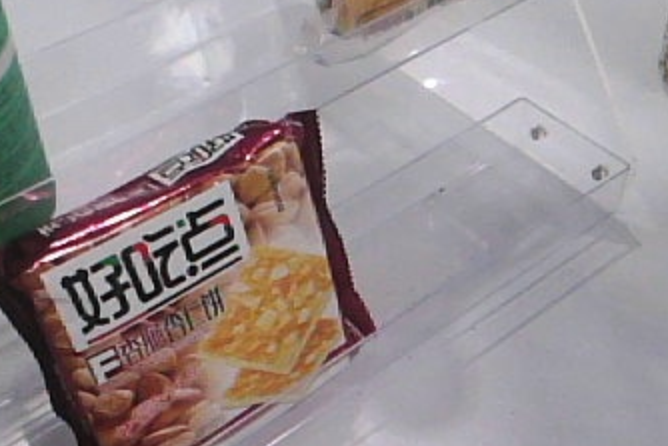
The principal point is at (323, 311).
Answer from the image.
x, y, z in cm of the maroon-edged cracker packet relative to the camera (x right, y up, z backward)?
(-5.5, 0.3, -38.1)

